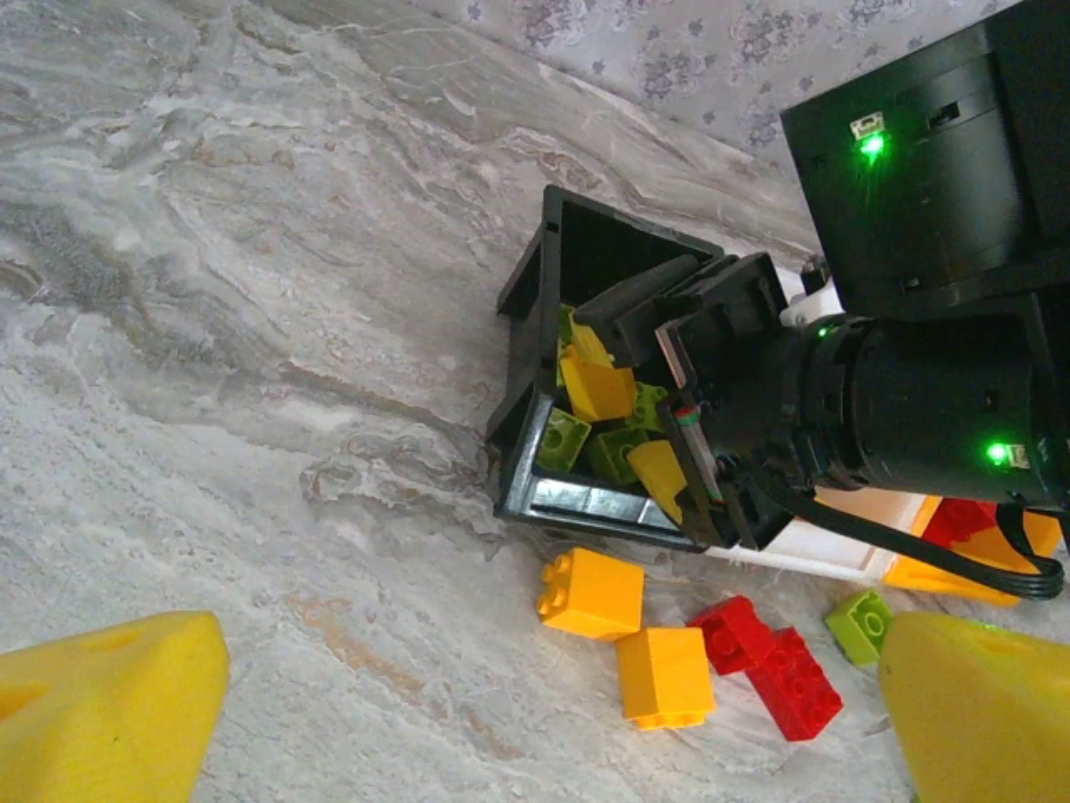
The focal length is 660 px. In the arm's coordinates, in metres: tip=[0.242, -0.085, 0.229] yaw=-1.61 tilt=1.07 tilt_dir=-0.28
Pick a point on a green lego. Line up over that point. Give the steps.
Green lego: at (860, 619)
Going straight down, the gripper lands at: (335, 761)
Gap right in the picture: about 0.283 m
Gap up in the picture: about 0.080 m
Picture right, in the arm's axes = (cos(yaw), sin(yaw)) = (cos(-1.61), sin(-1.61)) = (-0.039, -0.999)
Picture up, in the arm's axes = (-sin(yaw), cos(yaw)) = (0.999, -0.039)
Move = gap right * picture right + gap up * picture up = 0.283 * (-0.039, -0.999) + 0.080 * (0.999, -0.039) = (0.069, -0.286) m
New position = tip + move = (0.242, -0.085) + (0.069, -0.286) = (0.311, -0.371) m
Length of the move = sqrt(0.069^2 + (-0.286)^2) = 0.294 m
Lined up to begin with (within 0.02 m)? 0.294 >= 0.02, so no
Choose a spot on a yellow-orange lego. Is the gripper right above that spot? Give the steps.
Yellow-orange lego: at (592, 598)
Going straight down, the gripper lands at: (335, 761)
Gap right in the picture: about 0.102 m
Gap up in the picture: about 0.070 m
Picture right, in the arm's axes = (cos(yaw), sin(yaw)) = (cos(-1.61), sin(-1.61)) = (-0.039, -0.999)
Picture up, in the arm's axes = (-sin(yaw), cos(yaw)) = (0.999, -0.039)
Move = gap right * picture right + gap up * picture up = 0.102 * (-0.039, -0.999) + 0.070 * (0.999, -0.039) = (0.066, -0.105) m
New position = tip + move = (0.242, -0.085) + (0.066, -0.105) = (0.308, -0.190) m
Length of the move = sqrt(0.066^2 + (-0.105)^2) = 0.124 m
Lined up (within 0.02 m)? 0.124 >= 0.02, so no
